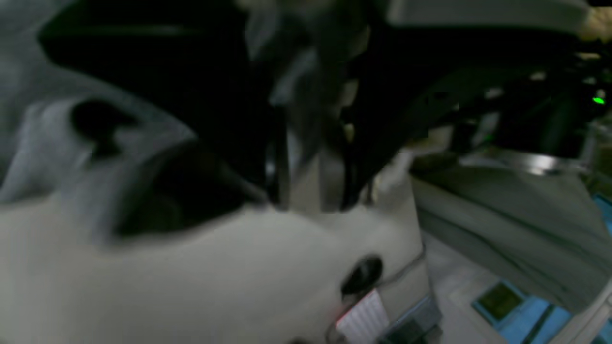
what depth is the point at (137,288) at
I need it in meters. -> 0.318 m or so.
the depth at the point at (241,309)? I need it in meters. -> Maybe 0.443 m.
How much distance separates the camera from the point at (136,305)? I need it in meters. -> The depth is 0.333 m.
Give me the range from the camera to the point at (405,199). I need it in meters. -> That's 0.488 m.
